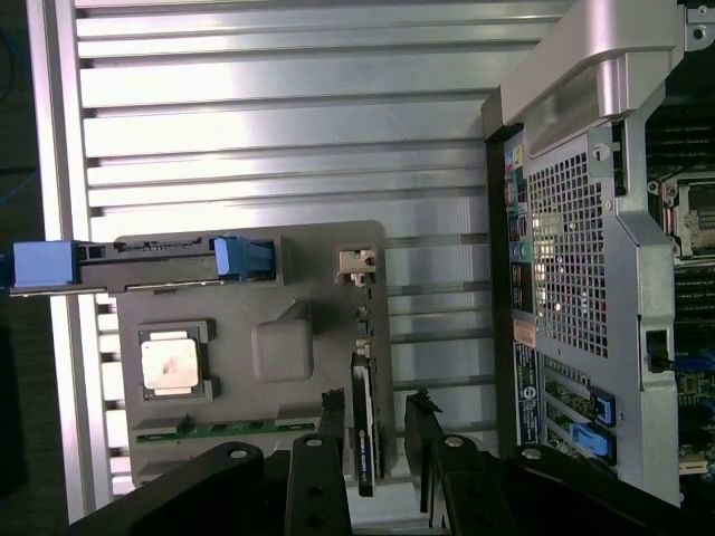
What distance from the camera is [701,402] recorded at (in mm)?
355

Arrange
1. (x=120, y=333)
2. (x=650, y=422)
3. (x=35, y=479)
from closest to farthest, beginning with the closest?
(x=650, y=422)
(x=120, y=333)
(x=35, y=479)

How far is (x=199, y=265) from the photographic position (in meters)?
0.20

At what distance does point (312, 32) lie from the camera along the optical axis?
1.163 ft

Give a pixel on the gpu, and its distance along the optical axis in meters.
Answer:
[364,441], 0.284 meters

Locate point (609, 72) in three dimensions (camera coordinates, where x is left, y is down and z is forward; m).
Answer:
(-0.118, -0.094, 0.203)

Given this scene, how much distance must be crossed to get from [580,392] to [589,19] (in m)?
0.20

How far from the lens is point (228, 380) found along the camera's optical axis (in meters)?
0.35

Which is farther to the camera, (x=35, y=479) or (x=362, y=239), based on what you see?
(x=35, y=479)

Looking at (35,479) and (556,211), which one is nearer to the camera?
(556,211)

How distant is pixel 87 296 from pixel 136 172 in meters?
0.11

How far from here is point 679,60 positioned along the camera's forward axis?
7.80 inches

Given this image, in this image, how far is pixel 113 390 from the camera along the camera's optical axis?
1.178ft

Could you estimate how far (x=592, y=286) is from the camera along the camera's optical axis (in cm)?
23.5

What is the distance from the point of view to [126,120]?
1.165 feet

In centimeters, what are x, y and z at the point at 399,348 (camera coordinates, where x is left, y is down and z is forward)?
(-3.6, 6.3, 36.7)

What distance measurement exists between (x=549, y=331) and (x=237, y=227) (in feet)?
0.81

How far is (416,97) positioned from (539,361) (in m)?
0.24
